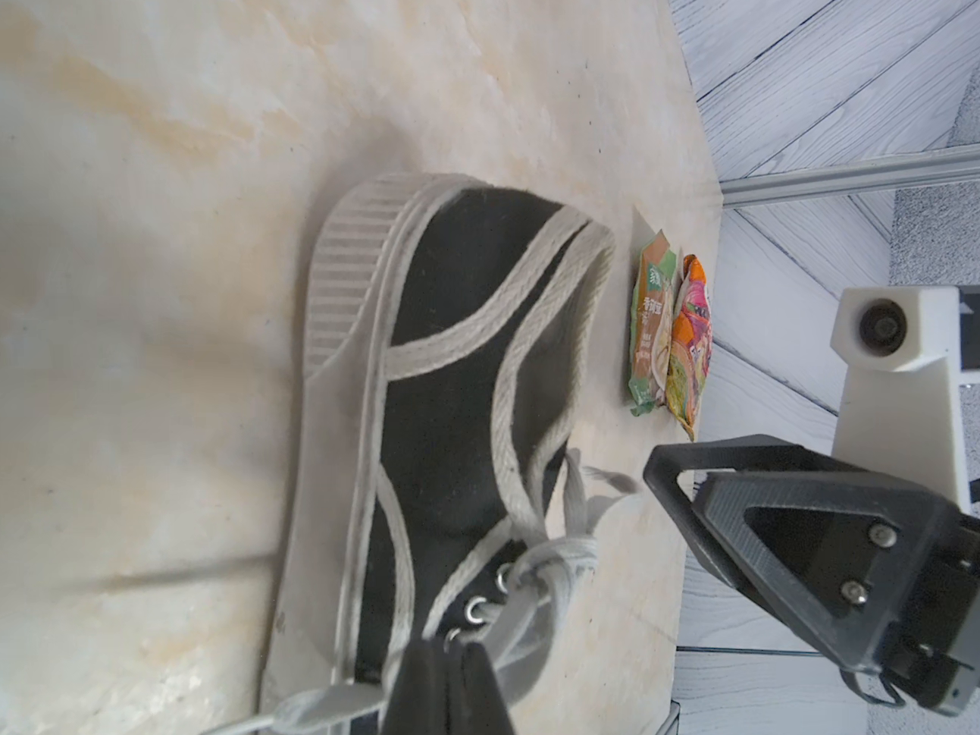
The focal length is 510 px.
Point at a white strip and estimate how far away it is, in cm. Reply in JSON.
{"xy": [414, 359], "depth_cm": 12.1}
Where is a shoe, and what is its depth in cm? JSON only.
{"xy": [460, 273], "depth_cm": 12.5}
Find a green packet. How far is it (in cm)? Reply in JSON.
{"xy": [657, 264], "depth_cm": 45.1}
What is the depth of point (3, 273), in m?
0.10
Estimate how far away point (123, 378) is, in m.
0.12
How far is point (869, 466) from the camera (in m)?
0.21
